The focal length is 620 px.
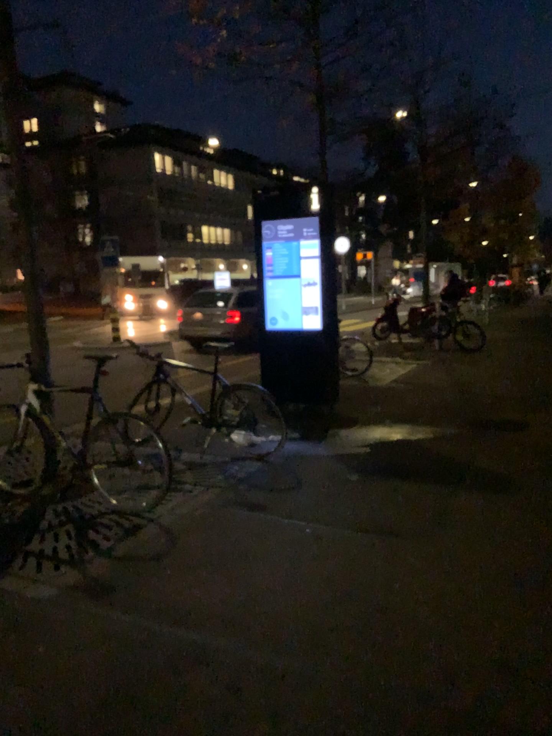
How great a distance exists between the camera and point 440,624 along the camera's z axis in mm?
2676

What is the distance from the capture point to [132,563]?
3.28 m

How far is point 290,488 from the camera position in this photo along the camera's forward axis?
14.5ft

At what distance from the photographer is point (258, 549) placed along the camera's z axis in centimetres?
344

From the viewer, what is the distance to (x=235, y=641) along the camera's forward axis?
101 inches

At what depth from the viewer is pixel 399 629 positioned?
264cm

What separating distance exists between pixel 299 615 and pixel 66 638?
100 cm

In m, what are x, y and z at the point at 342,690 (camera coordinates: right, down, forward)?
(0.25, 1.21, 2.26)

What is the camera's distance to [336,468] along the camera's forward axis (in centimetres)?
485

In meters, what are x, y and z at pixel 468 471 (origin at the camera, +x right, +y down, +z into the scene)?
(1.49, 0.86, 4.73)

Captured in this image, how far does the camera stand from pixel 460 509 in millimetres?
3994

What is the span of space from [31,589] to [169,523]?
3.23 ft

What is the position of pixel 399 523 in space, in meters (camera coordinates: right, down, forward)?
(0.76, 1.00, 3.78)

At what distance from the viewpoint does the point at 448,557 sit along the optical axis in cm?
330

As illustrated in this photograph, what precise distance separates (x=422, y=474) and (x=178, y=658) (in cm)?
271

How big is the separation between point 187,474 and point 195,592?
187 centimetres
